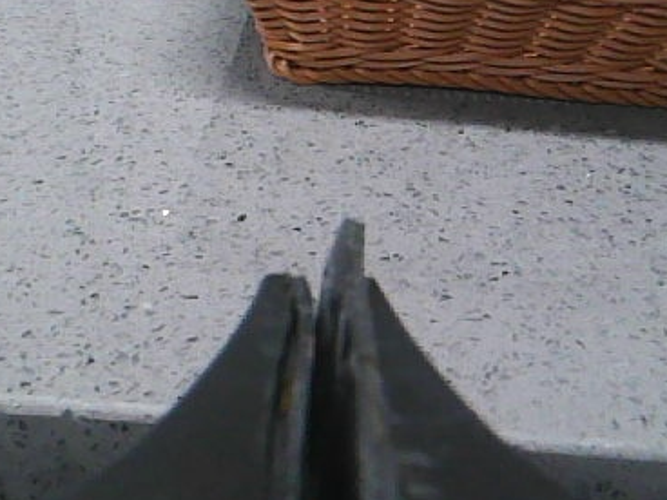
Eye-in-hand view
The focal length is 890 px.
Does the surface at (421, 223) sit beyond the 20 inches mark from the camera?
no
Work out whether the surface at (357, 149) or the surface at (158, 15) is the more distant one.
the surface at (158, 15)
What's the distance to the surface at (589, 292) from the camera position? In inches, please. A rough figure will do. Don't use digits.
nine inches
Depth reading at the surface at (316, 435)? In inches, please. A rough figure will do. Don't use digits.
four inches
Is the surface at (19, 223) or the surface at (267, 283) the nearer one?
the surface at (267, 283)
Quick check: how far is the surface at (421, 223) from the surface at (19, 223)? In inches, please. A rough figure will do. Don't use digits.
four inches
